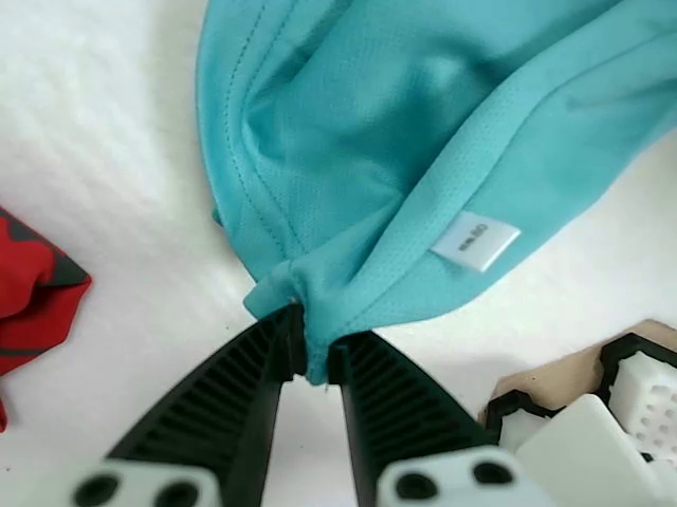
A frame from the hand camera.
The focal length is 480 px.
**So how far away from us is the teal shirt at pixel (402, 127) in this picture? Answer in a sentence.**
From the lens, the teal shirt at pixel (402, 127) is about 0.14 m away.

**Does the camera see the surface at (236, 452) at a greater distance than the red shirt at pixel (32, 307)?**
No.

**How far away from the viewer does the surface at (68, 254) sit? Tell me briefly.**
The camera depth at the surface at (68, 254) is 0.16 m.

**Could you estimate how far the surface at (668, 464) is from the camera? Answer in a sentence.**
Seen from the camera, the surface at (668, 464) lies at a depth of 0.19 m.

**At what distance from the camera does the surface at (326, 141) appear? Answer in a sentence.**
The surface at (326, 141) has a depth from the camera of 0.14 m.

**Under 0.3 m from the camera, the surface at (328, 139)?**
Yes.

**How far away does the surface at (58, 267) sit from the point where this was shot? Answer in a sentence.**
The camera sees the surface at (58, 267) at a depth of 0.15 m.

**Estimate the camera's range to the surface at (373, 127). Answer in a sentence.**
From where the picture was taken, the surface at (373, 127) is about 0.14 m away.

